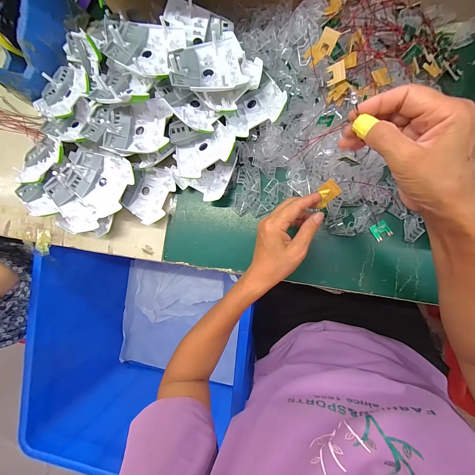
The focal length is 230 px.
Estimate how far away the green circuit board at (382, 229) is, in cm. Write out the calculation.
Edge pixels: (372, 225), (383, 240)
Real size: about 2.8 cm
Apparent size = sqrt((383 - 372)^2 + (240 - 225)^2) = 19 px
Distance from the camera = focal length * real size / apparent size = 230 * 2.8 / 19 = 33.9 cm
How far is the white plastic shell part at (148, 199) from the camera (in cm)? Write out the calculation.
Edge pixels: (166, 167), (141, 223)
Real size: about 10.9 cm
Apparent size = sqrt((166 - 141)^2 + (223 - 167)^2) = 61 px
Distance from the camera = focal length * real size / apparent size = 230 * 10.9 / 61 = 41.1 cm
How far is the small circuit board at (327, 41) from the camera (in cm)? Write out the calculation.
Edge pixels: (336, 30), (324, 54)
Real size: about 3.7 cm
Apparent size = sqrt((336 - 324)^2 + (54 - 30)^2) = 27 px
Distance from the camera = focal length * real size / apparent size = 230 * 3.7 / 27 = 31.5 cm
